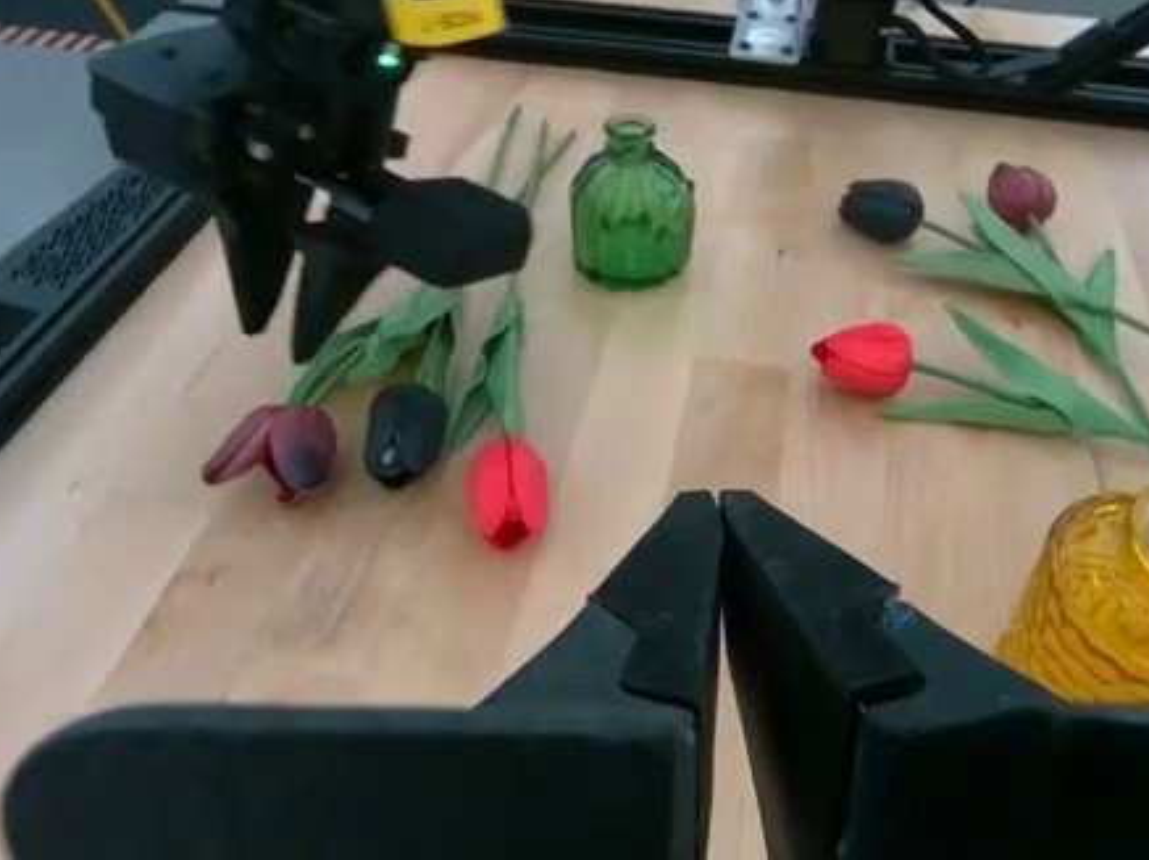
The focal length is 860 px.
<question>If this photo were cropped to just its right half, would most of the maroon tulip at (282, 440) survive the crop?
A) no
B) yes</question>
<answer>A)</answer>
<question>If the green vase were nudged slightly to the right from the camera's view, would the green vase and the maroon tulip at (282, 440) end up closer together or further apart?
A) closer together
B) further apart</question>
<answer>B)</answer>
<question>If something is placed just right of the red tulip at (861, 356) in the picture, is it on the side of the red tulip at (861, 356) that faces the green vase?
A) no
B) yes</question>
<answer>A)</answer>
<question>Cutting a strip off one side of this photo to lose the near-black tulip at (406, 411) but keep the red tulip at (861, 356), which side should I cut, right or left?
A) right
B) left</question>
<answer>B)</answer>
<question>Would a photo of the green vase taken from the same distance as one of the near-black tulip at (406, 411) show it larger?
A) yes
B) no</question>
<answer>A)</answer>
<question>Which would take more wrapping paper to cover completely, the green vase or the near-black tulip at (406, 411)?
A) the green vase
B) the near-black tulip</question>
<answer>A)</answer>
